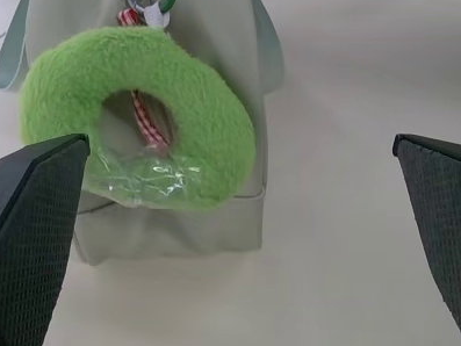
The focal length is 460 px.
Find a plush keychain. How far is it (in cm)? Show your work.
Pixel: (196, 171)
Edges: (51, 50), (234, 193)
Apparent span = sqrt((234 - 51)^2 + (193 - 50)^2) = 232 px
Actual span: about 7.7 cm
Depth = focal length * actual span / apparent span = 460 * 7.7 / 232 = 15.3 cm
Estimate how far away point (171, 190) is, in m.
0.154
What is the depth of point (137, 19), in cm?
16.1
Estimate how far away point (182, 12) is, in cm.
16.2
